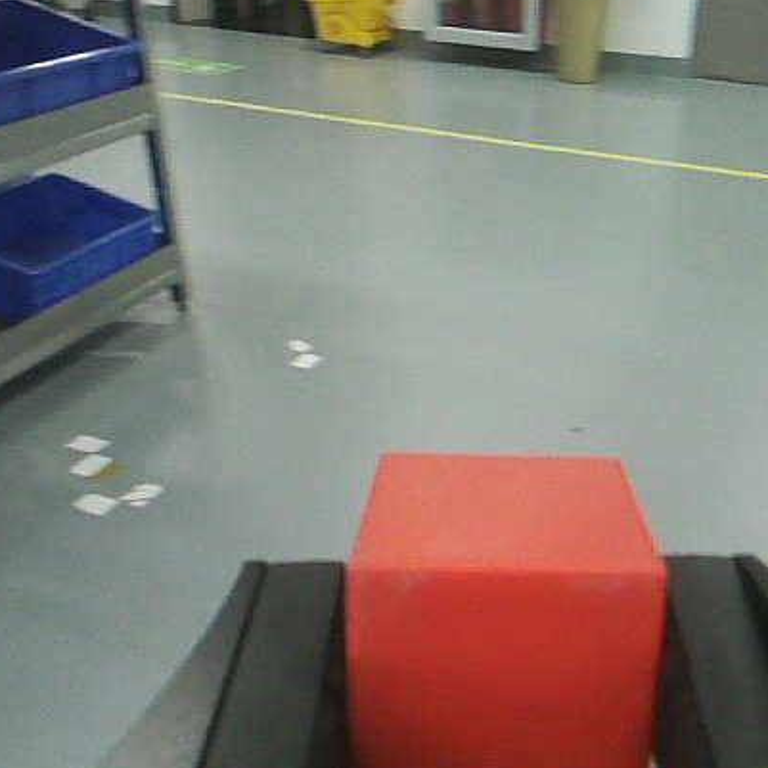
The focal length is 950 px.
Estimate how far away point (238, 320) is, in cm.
232.5
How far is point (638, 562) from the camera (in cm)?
10.3
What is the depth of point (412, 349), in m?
2.21
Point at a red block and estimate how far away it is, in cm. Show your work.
Position in the image: (504, 579)
Endpoints: (346, 642), (658, 645)
Size in the image = √((658 - 346)² + (645 - 642)²) = 312 px
Real size ≈ 3.4 cm
Depth = focal length · real size / size in the image = 950 · 3.4 / 312 = 10.4 cm
